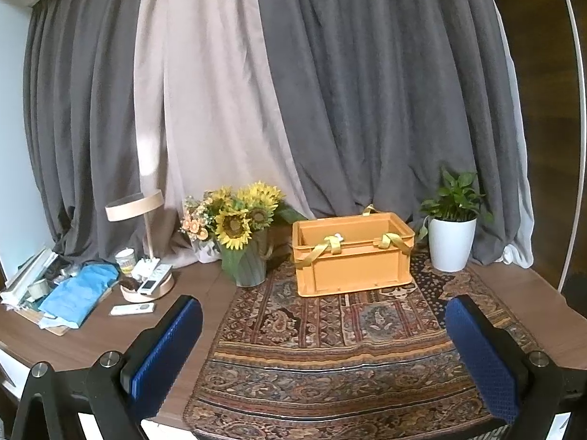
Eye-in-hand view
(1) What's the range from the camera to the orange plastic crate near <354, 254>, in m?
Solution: 0.680 m
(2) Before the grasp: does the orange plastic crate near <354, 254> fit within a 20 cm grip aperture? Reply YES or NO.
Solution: NO
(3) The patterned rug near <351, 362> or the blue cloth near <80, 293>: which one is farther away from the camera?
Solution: The blue cloth
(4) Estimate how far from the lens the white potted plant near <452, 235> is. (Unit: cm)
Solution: 71.7 cm
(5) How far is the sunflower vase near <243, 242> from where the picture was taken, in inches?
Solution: 25.5 in
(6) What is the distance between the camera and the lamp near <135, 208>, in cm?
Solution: 63.0 cm
